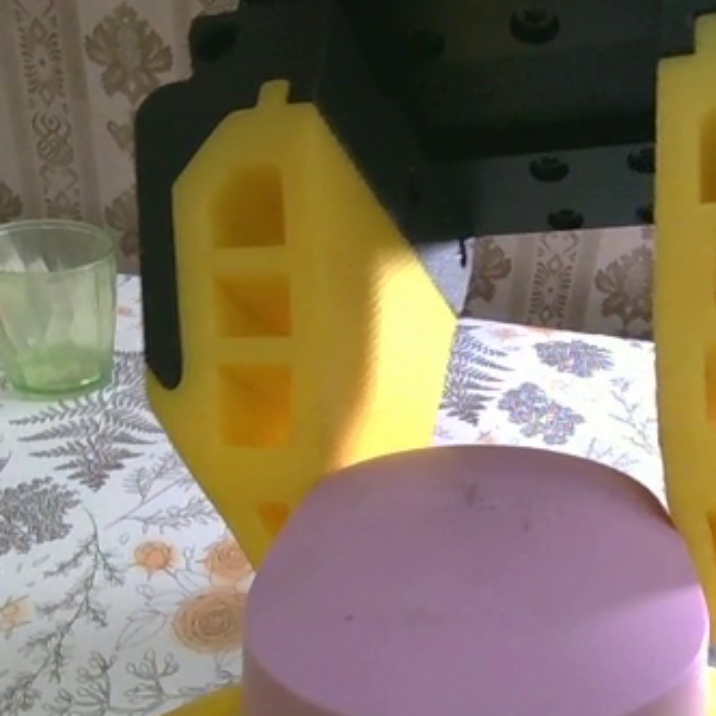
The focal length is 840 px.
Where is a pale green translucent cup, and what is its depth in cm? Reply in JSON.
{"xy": [44, 277], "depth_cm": 46.6}
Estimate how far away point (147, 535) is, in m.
0.431
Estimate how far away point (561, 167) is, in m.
0.136
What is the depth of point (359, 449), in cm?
10.7
